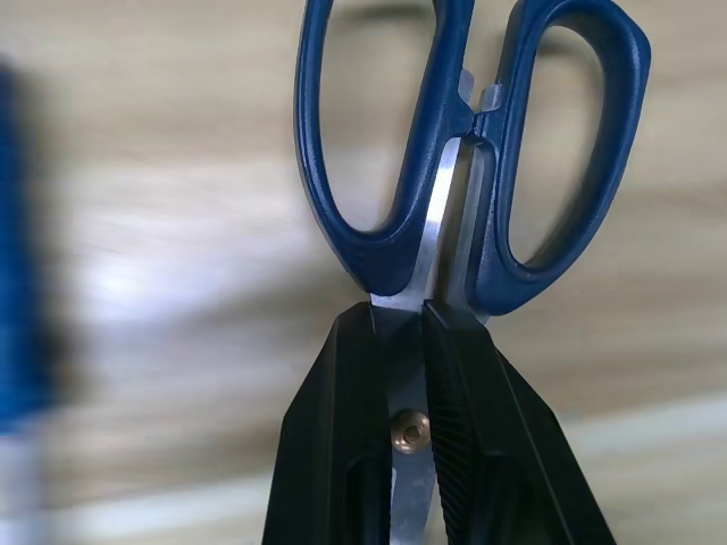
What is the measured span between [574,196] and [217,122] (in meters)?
0.086

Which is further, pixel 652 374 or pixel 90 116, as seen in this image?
pixel 652 374

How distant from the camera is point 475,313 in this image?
0.329 feet

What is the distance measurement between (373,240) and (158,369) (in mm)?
58

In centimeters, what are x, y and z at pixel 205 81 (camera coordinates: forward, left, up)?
(10.0, 3.5, 4.3)

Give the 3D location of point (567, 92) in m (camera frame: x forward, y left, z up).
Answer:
(0.107, -0.050, 0.044)

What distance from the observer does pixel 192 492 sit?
0.104m

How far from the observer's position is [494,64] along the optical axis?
4.10 inches

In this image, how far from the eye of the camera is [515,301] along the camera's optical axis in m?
0.099

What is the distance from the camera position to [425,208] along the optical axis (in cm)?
9.3

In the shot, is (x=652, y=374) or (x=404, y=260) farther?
(x=652, y=374)

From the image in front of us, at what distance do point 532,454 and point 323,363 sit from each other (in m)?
0.034

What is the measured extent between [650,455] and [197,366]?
12.2 cm

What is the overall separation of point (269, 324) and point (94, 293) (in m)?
0.039

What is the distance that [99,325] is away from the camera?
100mm

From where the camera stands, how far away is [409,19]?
10.6cm

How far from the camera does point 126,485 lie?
0.102 metres

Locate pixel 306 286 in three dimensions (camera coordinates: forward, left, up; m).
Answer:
(0.102, 0.013, -0.003)

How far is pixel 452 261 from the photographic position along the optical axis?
98 millimetres

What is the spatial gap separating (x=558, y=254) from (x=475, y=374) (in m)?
0.045
